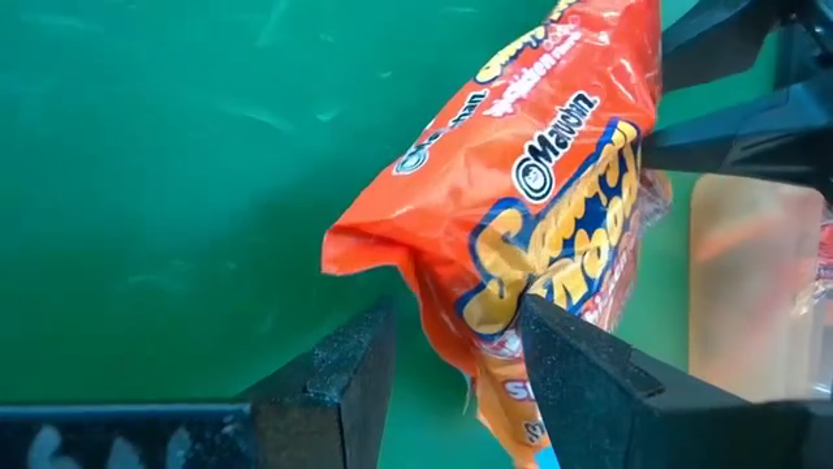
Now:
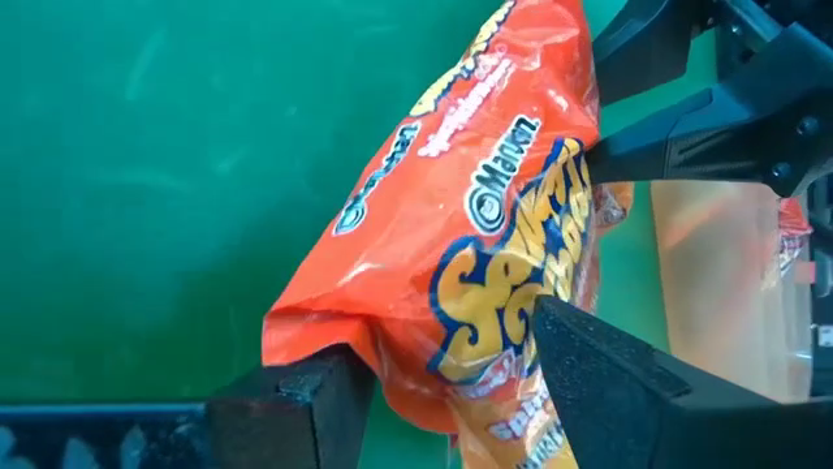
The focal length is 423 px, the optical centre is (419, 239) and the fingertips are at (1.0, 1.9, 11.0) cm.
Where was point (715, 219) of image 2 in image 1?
[752, 240]
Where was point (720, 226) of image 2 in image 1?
[757, 246]
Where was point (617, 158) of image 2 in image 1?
[676, 147]
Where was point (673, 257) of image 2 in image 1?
[704, 270]
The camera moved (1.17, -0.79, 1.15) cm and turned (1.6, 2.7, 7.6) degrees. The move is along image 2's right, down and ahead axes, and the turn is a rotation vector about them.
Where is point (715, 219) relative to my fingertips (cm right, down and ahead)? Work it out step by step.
Match in image 1: (752, 240)
Lens distortion: small
Without the rotation = (752, 240) rotated by (-1.6, -2.7, -7.6) degrees = (719, 210)
Disparity in y = 210 - 219 = -9 px, too small to triangulate
Estimated depth ~ 26.2 cm
Right of the camera ~ 18.5 cm
Down from the camera ~ -1.2 cm
From the fingertips = (right, down, depth) - fingertips = (18.5, -1.2, 26.2) - (1.0, 1.9, 11.0) = (17.5, -3.1, 15.2) cm
Would closing now pinch that exact spot? no
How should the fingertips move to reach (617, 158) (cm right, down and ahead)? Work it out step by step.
Match in image 1: (676, 147)
Lens distortion: small, but there's too little parallax to triangulate reliably
Estimated depth ~ 14.4 cm
Right of the camera = (x - centre x) * depth / focal length = (617 - 419) * 14.4 / 423 = 6.7 cm
Down from the camera = (y - centre y) * depth / focal length = (158 - 239) * 14.4 / 423 = -2.8 cm
From the fingertips = (right, down, depth) - fingertips = (6.7, -2.8, 14.4) - (1.0, 1.9, 11.0) = (5.7, -4.7, 3.4) cm
Would closing now pinch that exact spot? no
